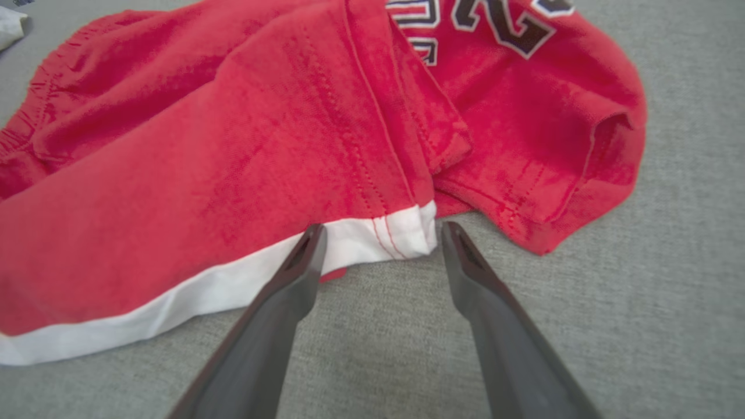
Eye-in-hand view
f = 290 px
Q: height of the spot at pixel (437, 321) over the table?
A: 0.0 centimeters
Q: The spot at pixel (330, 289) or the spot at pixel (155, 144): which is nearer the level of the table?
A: The spot at pixel (330, 289)
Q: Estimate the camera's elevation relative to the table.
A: 11.2 centimeters
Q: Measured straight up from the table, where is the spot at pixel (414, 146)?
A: 3.6 centimeters
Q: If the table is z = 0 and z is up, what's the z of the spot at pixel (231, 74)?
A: 5.0 centimeters
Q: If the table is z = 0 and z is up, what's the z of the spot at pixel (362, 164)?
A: 3.3 centimeters
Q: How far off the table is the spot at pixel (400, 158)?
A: 3.4 centimeters
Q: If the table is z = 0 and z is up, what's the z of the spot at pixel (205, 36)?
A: 3.7 centimeters
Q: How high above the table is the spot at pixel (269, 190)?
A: 2.9 centimeters
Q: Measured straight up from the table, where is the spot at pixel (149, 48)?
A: 3.3 centimeters
